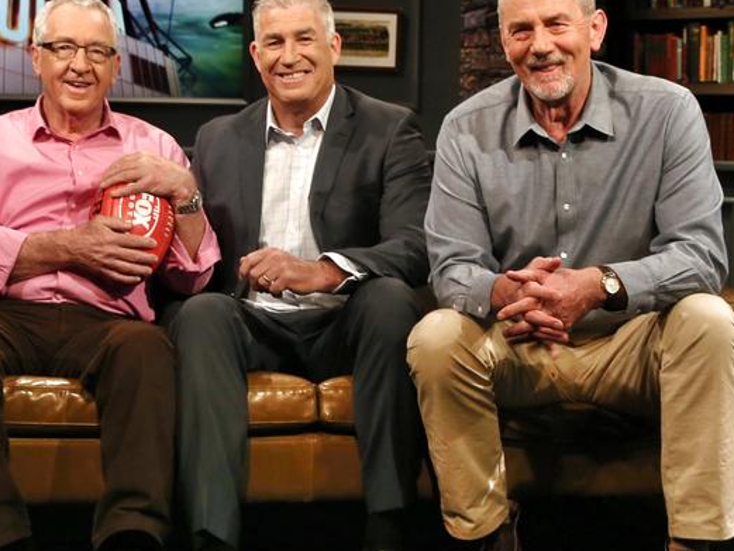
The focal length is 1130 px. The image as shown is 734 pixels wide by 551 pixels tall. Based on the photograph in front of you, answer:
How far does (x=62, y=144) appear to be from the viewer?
264 centimetres

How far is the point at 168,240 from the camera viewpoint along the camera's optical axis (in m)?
2.45

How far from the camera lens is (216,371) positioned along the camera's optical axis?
2229 mm

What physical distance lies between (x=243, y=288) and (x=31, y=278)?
0.47 metres

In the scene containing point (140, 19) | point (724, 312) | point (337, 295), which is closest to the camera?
point (724, 312)

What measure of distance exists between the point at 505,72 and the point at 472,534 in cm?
240

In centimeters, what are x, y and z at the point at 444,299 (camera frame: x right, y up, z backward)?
(16, -5, -231)

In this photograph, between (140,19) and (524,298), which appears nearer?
(524,298)

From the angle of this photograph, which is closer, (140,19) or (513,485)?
(513,485)

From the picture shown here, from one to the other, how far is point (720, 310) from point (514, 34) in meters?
0.72

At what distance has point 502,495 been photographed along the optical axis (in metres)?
2.20

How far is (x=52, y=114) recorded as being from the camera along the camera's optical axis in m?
2.65

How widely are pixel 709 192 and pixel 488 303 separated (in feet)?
1.68

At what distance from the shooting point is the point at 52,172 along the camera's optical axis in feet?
8.50

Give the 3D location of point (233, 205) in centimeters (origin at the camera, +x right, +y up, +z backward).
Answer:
(-31, 16, -263)

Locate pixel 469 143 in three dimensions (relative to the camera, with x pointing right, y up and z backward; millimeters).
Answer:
(222, 286, -2442)

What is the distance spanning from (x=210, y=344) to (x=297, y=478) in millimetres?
342

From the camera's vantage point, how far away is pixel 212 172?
2678 mm

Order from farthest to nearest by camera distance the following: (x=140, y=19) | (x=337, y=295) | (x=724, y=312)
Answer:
(x=140, y=19), (x=337, y=295), (x=724, y=312)

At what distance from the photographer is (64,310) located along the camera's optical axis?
95.9 inches

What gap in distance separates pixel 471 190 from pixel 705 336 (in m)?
0.60

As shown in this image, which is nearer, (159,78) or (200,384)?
(200,384)

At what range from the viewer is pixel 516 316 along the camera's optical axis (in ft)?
7.28
